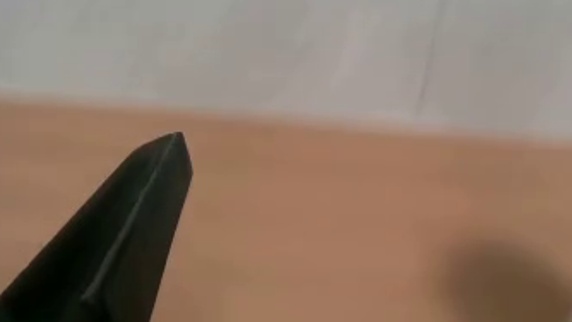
Prompt: From the camera, how far is point (271, 146)?
Response: 76.8 centimeters

Prompt: Would you say point (548, 194) or point (408, 122) is farther from the camera?
Response: point (408, 122)

Prompt: which is deeper point (288, 166) or point (144, 93)
Response: point (144, 93)

Prompt: Along the viewing direction, how far away is point (16, 79)?
Response: 86.9 centimeters

Prompt: Looking at this photo, what's the depth of point (153, 19)?
Response: 80.2 centimeters

Prompt: Estimate how far point (16, 79) lies from point (144, 93) in the physical scene.
Response: 18.5 centimeters

Prompt: Point (548, 194) and point (288, 166): distance?
Response: 35.8 centimeters

